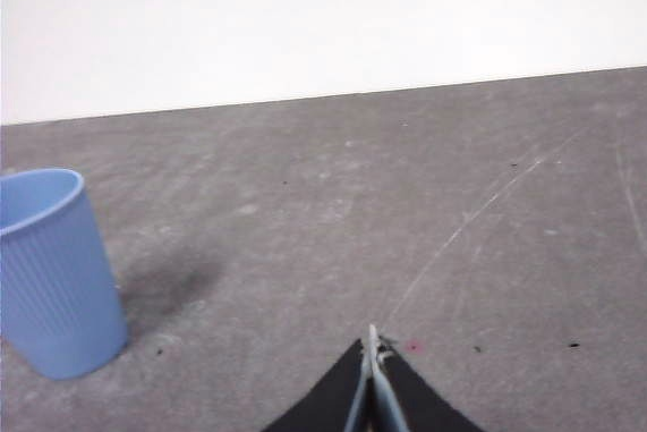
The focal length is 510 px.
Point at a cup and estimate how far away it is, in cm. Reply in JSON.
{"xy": [50, 274], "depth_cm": 26.7}
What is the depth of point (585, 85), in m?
0.64
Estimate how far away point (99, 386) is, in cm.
30.0
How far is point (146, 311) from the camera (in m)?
0.36
